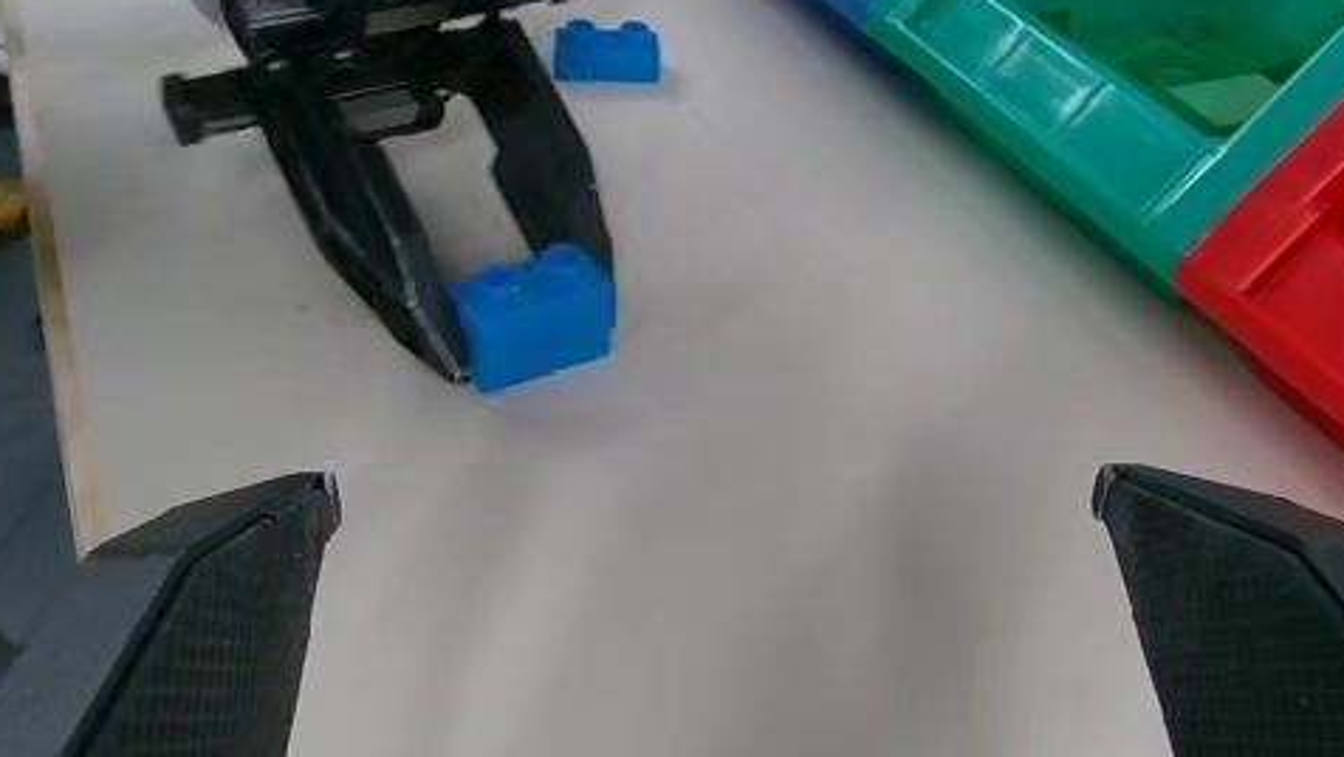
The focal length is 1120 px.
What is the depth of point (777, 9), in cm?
37.5
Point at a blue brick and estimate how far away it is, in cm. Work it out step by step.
Position in the image: (537, 317)
Opposite edges: (470, 335), (613, 291)
Size in the image = sqrt((613 - 470)**2 + (335 - 291)**2) = 150 px
True size ~ 3.2 cm
Depth = focal length * true size / size in the image = 1120 * 3.2 / 150 = 23.9 cm
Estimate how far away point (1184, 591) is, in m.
0.09
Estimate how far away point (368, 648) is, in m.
0.20
